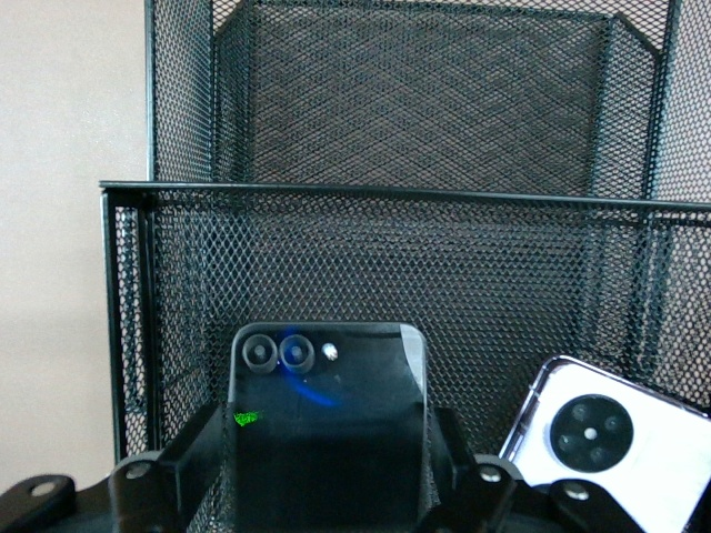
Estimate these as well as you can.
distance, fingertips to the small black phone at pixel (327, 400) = 17 mm
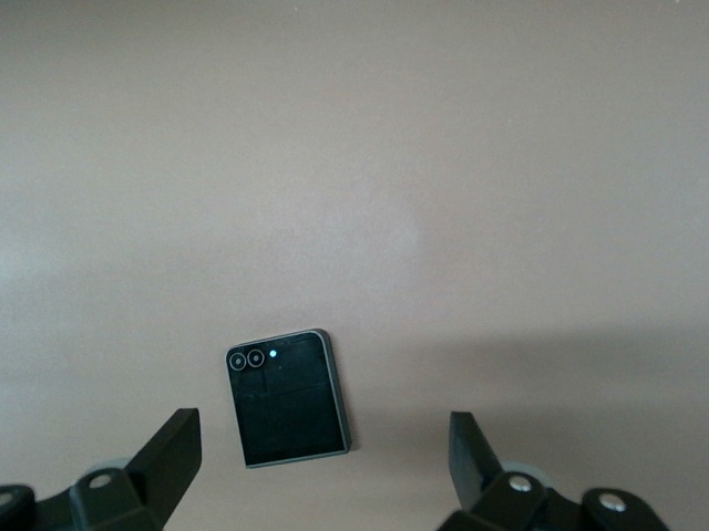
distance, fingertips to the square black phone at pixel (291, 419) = 141 mm
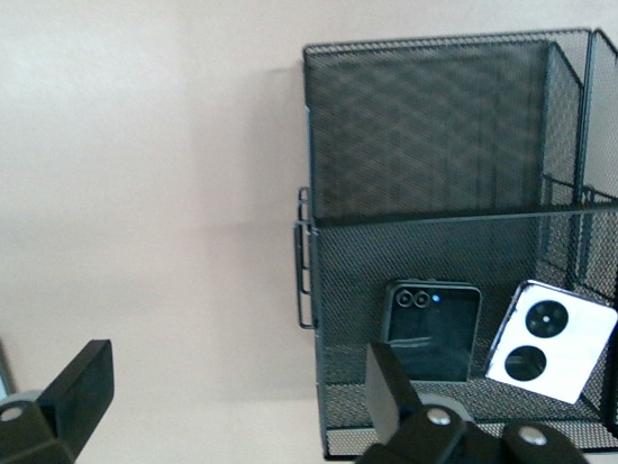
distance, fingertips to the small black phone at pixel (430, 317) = 256 mm
